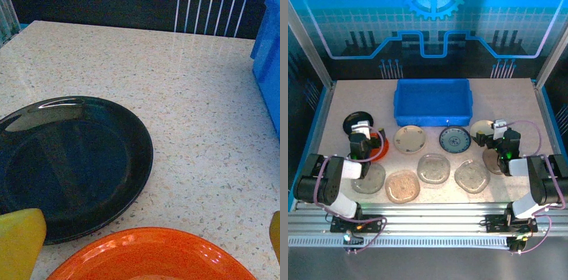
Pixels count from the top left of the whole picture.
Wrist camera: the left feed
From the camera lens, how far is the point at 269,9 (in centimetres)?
24.7

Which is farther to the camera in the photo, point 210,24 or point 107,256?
point 210,24

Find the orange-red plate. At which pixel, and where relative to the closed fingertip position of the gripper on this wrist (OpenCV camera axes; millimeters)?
[153, 256], offset (2, 39, 49)

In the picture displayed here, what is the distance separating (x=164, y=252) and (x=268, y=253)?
77mm

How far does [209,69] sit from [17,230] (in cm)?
31.4

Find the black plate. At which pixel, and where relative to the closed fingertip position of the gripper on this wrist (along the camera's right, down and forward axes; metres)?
(54, 163), offset (-0.082, -0.013, 0.112)

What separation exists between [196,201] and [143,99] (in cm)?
14.1

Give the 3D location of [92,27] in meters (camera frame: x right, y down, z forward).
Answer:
(-0.086, -0.206, 0.417)

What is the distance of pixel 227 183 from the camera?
0.195 meters

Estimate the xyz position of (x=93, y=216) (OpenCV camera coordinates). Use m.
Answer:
(-0.034, 0.056, 0.169)

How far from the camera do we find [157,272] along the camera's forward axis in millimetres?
141

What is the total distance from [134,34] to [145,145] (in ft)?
0.904

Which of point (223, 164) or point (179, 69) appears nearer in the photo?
point (223, 164)

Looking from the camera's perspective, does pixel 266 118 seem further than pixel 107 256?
Yes

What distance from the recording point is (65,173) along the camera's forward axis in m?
0.198

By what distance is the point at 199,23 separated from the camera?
39.9 cm

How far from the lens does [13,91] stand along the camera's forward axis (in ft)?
0.924

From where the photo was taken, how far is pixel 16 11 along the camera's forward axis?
43.9 cm

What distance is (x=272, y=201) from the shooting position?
182mm
